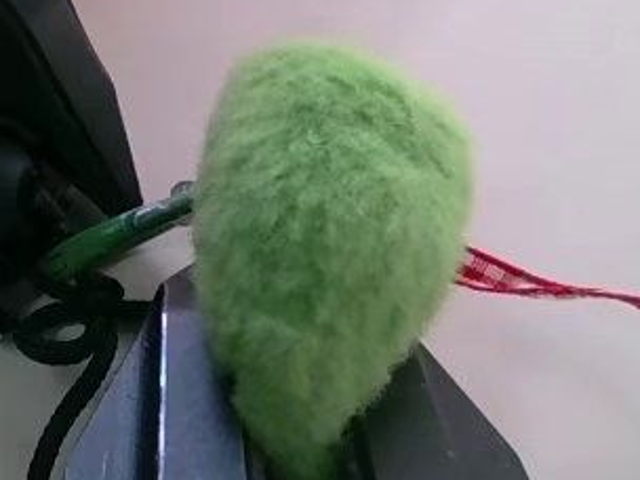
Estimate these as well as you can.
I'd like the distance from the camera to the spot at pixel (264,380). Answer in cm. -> 6.4cm
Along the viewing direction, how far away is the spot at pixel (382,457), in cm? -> 6.3cm
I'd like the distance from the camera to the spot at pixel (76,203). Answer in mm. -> 109mm
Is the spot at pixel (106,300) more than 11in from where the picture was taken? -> nope
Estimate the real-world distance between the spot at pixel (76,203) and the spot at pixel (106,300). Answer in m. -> 0.014m
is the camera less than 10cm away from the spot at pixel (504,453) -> yep
